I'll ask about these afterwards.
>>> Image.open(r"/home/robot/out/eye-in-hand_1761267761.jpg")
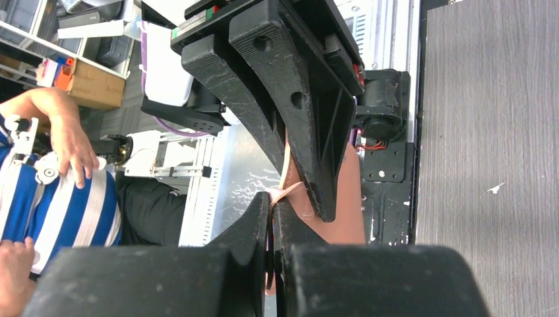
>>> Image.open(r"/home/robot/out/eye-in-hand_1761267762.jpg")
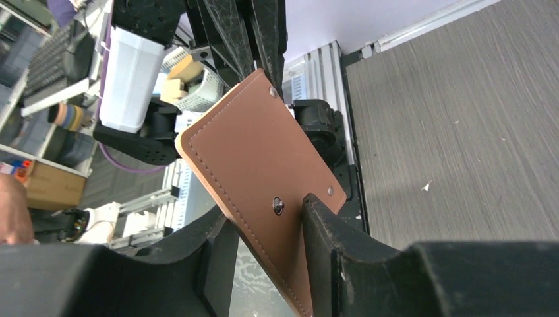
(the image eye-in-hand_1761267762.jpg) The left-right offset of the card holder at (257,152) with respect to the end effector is 0.2 inches to the left.
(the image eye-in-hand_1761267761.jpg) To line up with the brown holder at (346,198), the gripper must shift right.
